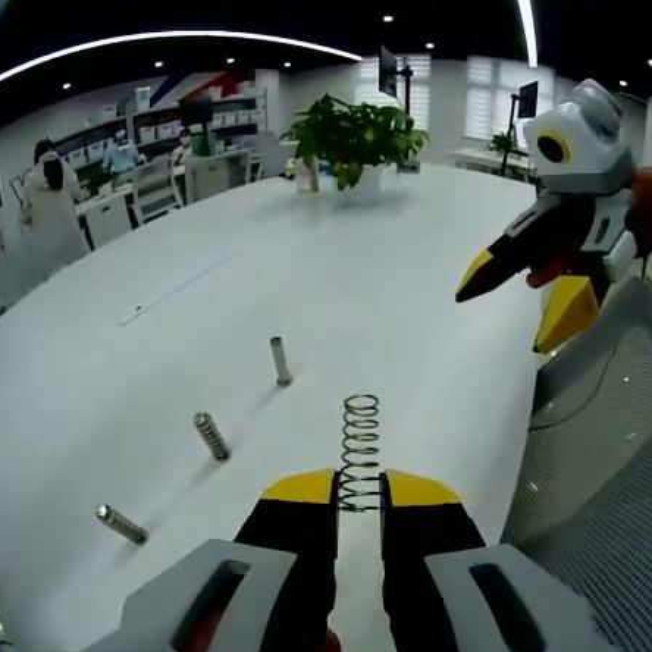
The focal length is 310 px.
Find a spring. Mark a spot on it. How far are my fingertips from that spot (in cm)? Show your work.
Where the fingertips would meet: at (374, 475), depth ~ 11.6 cm
Spring: at (360, 448), depth ~ 25.9 cm
Ahead = object depth - fingertip depth = 25.9 - 11.6 = 14.3 cm
Right of the fingertips ~ -0.8 cm
Down from the fingertips ~ 4.6 cm
Distance = sqrt(ahead**2 + right**2 + down**2) = sqrt(14.3**2 + (-0.8)**2 + 4.6**2) = 15.0 cm
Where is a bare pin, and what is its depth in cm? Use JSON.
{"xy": [281, 363], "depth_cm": 30.0}
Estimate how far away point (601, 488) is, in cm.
18.3
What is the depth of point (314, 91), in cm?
513.4
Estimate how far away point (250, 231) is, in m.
0.701
